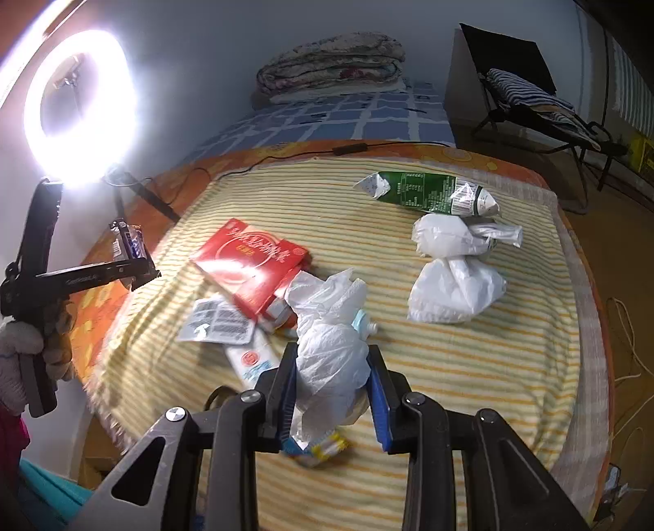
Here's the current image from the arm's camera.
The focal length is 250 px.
farther from camera: point 340,409 than the wrapper near 138,244? True or false? false
When you look at this photo, can you tell me which of the two, the yellow striped cloth near 470,368 or the crumpled white plastic bag near 331,339, is positioned farther away from the camera that took it? the yellow striped cloth
how far away is the barcode label near 217,323 from the camera in this shot
No need to be exact. 22 centimetres
Is the camera more than 9.2 centimetres away from the green carton near 425,192? True or false? true
How far is point 138,405 from me, looking through this camera? No need to be exact. 20 centimetres
Tell me how far into the scene the red box near 249,262 sits, measured from the camera. No need to be exact. 24 centimetres
Give the depth of point 456,410 relative to the camera. No need to be exact. 16 centimetres
